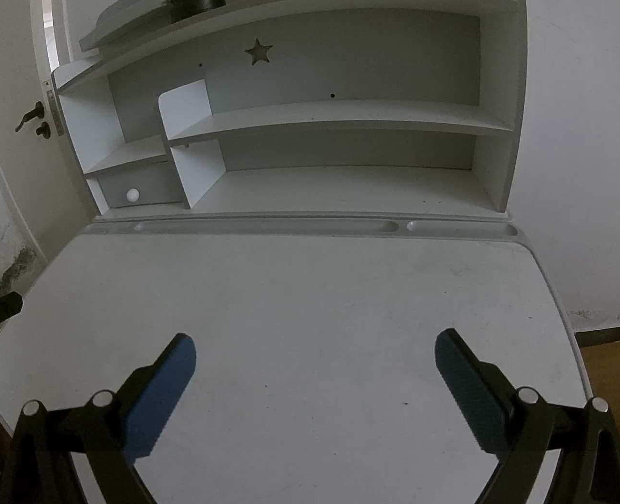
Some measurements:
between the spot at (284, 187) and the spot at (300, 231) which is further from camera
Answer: The spot at (284, 187)
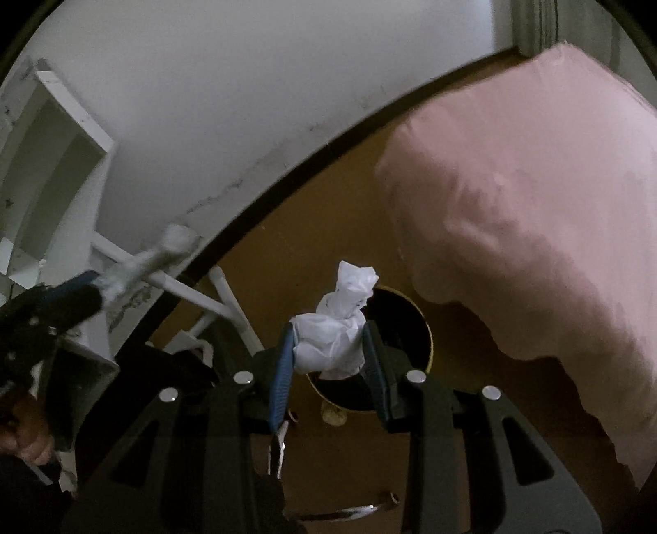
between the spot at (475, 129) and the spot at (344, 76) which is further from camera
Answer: The spot at (344, 76)
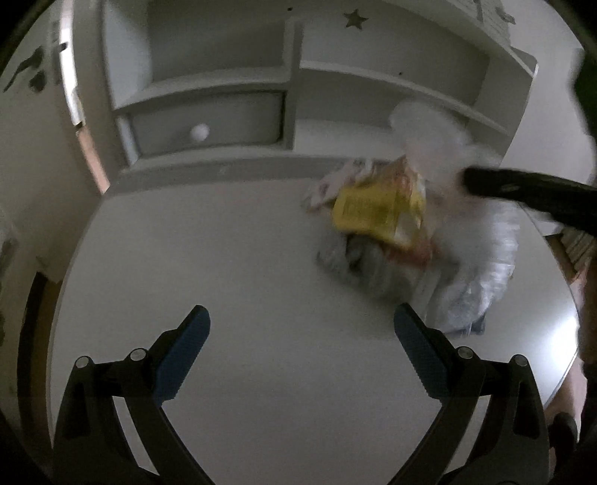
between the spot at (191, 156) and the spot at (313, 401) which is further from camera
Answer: The spot at (191, 156)
